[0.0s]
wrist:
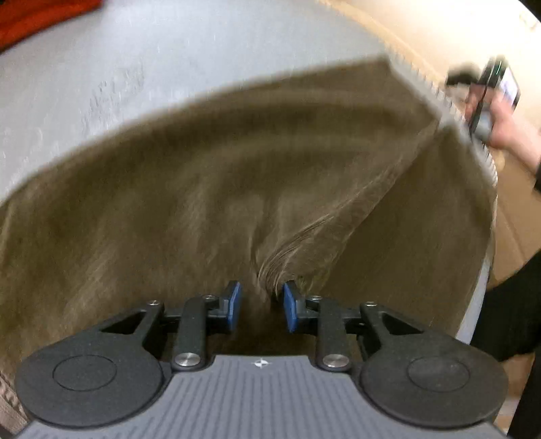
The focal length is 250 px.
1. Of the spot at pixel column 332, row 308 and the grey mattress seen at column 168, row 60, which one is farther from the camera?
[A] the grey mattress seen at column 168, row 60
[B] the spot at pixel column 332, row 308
A
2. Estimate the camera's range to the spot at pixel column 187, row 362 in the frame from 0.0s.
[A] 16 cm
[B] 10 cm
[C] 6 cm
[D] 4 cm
C
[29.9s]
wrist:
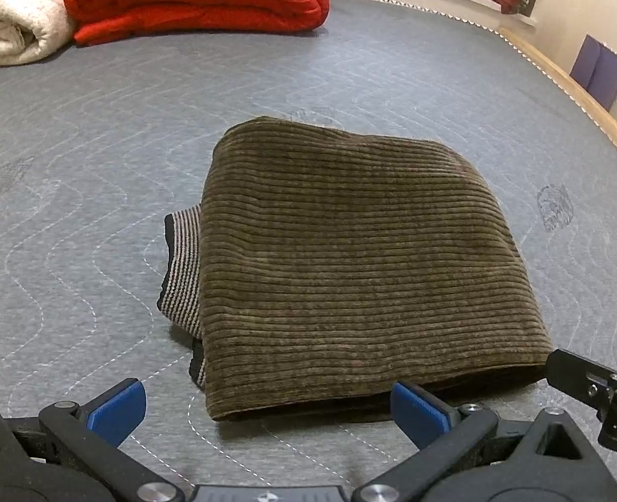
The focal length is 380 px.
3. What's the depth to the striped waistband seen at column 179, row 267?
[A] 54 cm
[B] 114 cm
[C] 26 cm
C
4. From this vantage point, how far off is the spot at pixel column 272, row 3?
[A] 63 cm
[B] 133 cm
A
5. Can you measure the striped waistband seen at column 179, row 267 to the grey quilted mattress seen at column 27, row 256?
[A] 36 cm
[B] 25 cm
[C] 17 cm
C
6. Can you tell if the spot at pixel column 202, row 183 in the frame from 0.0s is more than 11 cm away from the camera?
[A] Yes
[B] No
A
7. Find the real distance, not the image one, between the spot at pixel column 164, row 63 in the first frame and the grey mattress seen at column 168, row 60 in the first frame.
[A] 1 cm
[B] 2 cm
A
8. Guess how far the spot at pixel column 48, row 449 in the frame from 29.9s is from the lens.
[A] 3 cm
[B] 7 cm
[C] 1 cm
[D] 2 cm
B
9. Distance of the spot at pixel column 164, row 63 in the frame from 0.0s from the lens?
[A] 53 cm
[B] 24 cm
B
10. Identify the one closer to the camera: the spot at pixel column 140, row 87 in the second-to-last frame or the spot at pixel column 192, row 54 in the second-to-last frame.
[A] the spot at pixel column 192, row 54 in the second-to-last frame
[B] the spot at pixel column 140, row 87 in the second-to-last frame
B
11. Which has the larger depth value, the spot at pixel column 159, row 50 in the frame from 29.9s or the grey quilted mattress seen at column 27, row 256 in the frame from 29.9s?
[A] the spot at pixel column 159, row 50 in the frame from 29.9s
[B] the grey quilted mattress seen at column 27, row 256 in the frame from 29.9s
A
